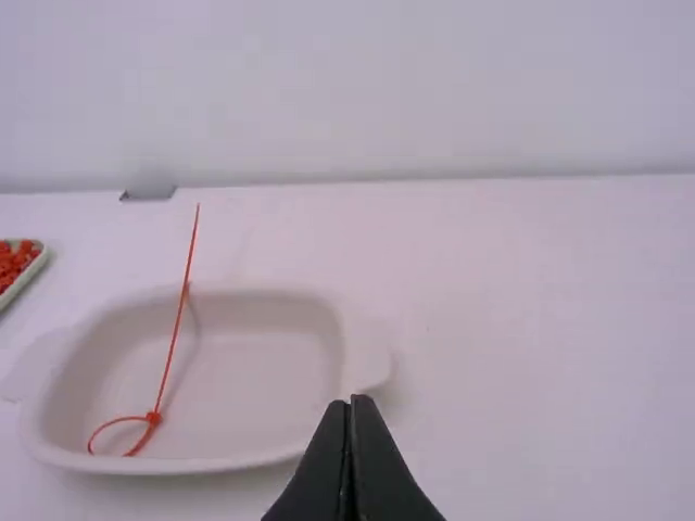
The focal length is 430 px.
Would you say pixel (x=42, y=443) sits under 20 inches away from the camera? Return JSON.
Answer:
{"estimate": true}
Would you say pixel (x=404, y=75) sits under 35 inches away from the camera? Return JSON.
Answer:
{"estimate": true}
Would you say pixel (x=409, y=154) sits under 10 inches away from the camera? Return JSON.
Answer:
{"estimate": false}
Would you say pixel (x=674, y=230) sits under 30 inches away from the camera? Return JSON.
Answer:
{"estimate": true}
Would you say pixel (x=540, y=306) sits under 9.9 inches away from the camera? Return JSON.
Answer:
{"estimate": false}
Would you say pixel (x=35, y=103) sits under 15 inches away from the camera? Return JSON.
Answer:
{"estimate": false}
